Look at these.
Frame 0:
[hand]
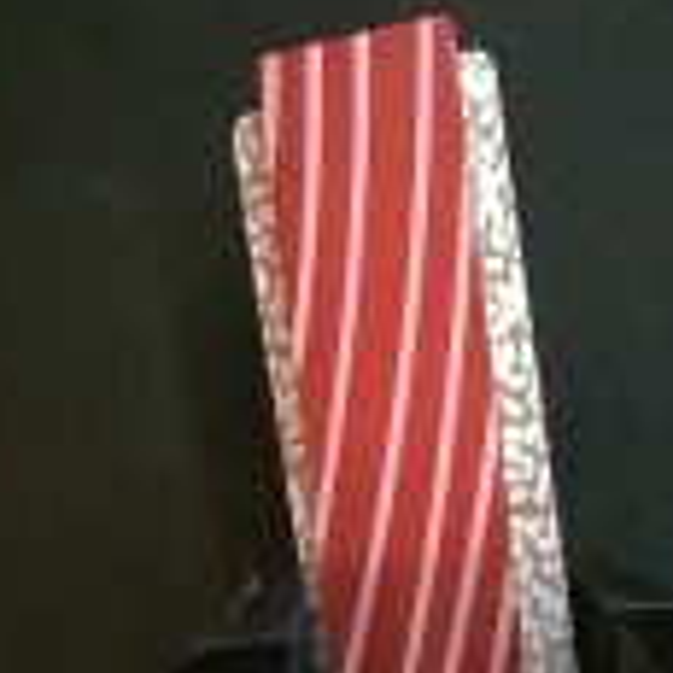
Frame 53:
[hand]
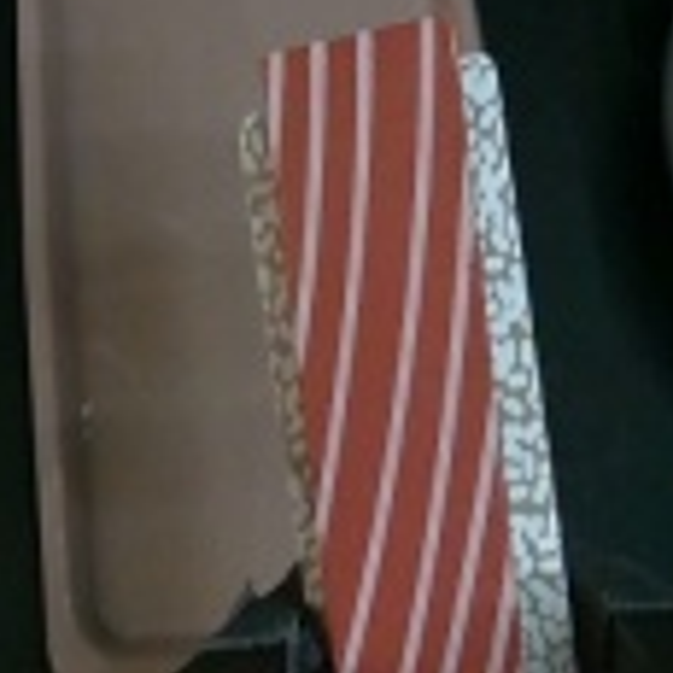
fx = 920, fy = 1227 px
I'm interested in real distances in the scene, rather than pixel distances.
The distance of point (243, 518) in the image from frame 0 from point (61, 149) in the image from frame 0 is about 2.5 inches.
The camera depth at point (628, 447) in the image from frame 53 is 11.5 inches.
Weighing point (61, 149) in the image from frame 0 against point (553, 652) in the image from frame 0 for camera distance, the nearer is point (553, 652) in the image from frame 0.
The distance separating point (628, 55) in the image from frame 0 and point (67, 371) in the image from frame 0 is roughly 4.6 inches.
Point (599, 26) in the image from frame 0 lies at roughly 7.0 inches from the camera.
